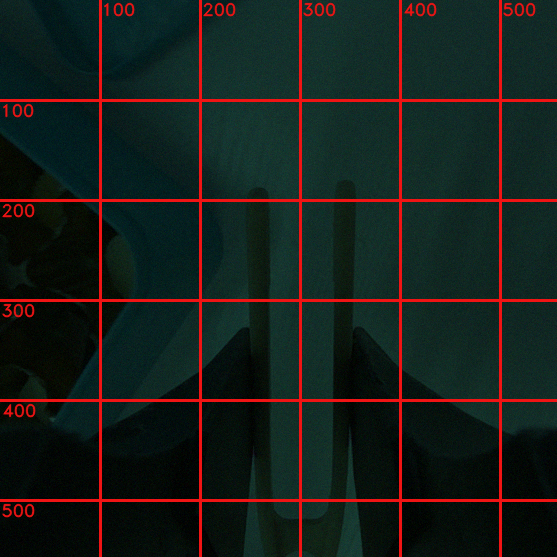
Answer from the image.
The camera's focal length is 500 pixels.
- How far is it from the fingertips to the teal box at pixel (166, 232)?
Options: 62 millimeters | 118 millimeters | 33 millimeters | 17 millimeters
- 62 millimeters
